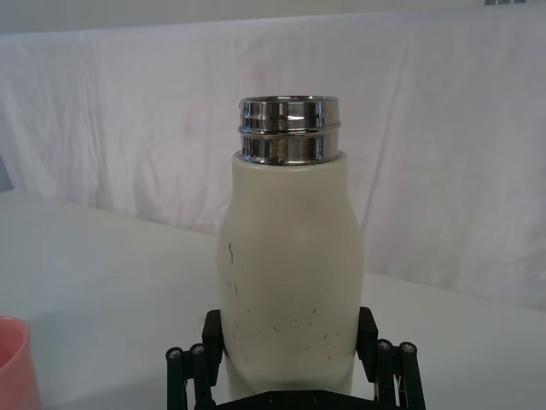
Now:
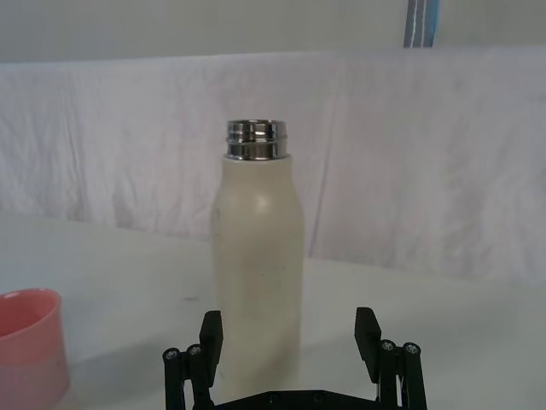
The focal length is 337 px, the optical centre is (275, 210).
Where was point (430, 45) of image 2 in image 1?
[522, 3]
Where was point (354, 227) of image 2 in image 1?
[409, 234]
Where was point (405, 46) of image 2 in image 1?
[488, 5]
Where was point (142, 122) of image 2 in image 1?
[165, 100]
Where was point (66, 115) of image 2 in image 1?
[86, 91]
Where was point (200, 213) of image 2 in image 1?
[227, 206]
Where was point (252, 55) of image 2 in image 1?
[293, 18]
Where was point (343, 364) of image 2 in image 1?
out of view
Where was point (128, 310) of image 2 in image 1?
[133, 328]
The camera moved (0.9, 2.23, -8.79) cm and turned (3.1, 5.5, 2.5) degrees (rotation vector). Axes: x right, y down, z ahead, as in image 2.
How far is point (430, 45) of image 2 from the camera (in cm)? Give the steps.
Match in image 1: (522, 3)
Lens distortion: small
With the camera's turn undone = (522, 3) rotated by (-3.1, -5.5, -2.5) degrees = (461, 30)
Parallax in x = 461 - 430 = 31 px
Pixels from centre = 461 - 275 = 186 px
Depth = (focal length * move right - pixels from centre * move ahead) / parallax = (337 * 0.9 - 186 * (-8.79)) / 31 = (303.3 - (-1634.94)) / 31 = 1938.24 / 31 = 62.5 cm
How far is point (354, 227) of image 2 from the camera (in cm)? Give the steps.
Match in image 1: (409, 234)
Lens distortion: small
With the camera's turn undone = (409, 234) rotated by (-3.1, -5.5, -2.5) degrees = (375, 246)
Parallax in x = 375 - 354 = 21 px
Pixels from centre = 375 - 275 = 100 px
Depth = (focal length * move right - pixels from centre * move ahead) / parallax = (337 * 0.9 - 100 * (-8.79)) / 21 = (303.3 - (-879)) / 21 = 1182.3 / 21 = 56.3 cm
